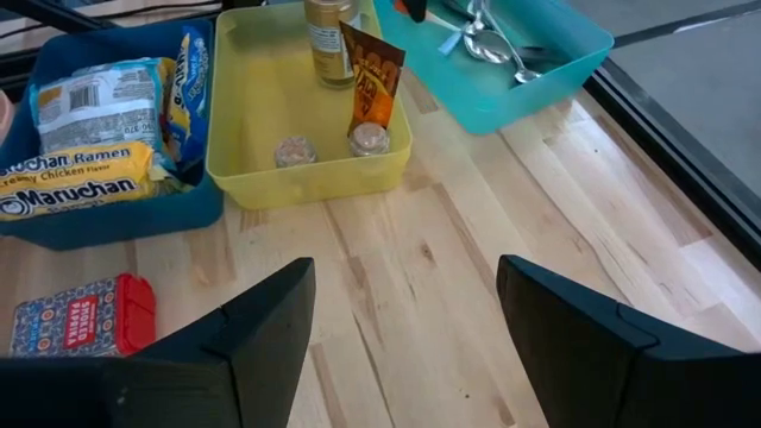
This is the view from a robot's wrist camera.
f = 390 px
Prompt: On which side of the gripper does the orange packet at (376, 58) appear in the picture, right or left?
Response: left

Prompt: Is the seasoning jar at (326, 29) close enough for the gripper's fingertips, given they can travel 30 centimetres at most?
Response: nope

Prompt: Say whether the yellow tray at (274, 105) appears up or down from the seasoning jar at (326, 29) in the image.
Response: down

